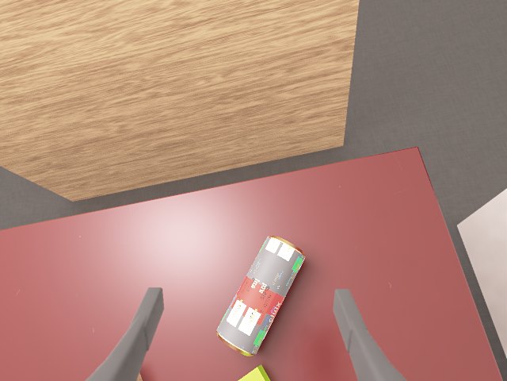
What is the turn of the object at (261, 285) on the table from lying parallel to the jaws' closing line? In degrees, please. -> 61 deg
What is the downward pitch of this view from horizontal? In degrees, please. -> 66 deg
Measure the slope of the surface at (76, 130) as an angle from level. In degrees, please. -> 90 deg
